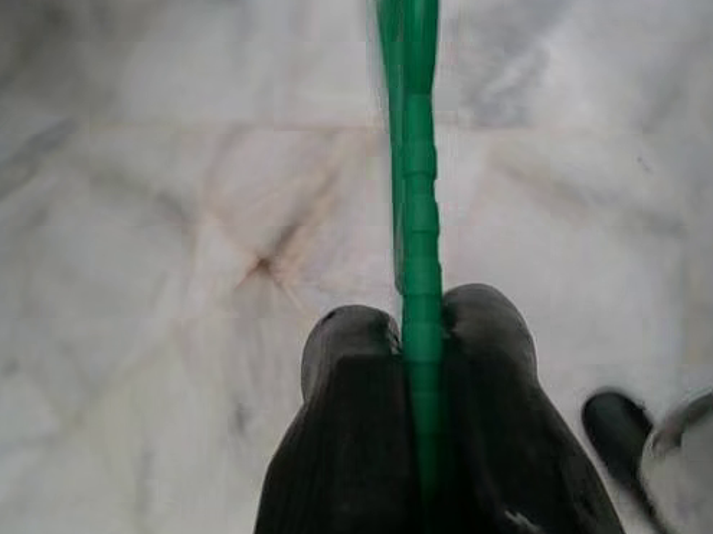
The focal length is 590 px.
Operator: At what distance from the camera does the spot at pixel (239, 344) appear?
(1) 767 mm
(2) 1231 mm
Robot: 1
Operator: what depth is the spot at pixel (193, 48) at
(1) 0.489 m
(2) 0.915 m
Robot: 2
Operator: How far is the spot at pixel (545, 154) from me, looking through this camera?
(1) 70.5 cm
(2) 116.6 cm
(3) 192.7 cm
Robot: 1
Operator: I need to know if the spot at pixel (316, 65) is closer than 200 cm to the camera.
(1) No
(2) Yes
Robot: 2
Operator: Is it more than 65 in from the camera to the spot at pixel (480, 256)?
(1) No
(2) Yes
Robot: 1
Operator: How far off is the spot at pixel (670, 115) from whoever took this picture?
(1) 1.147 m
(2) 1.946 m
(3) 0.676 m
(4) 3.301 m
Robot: 3
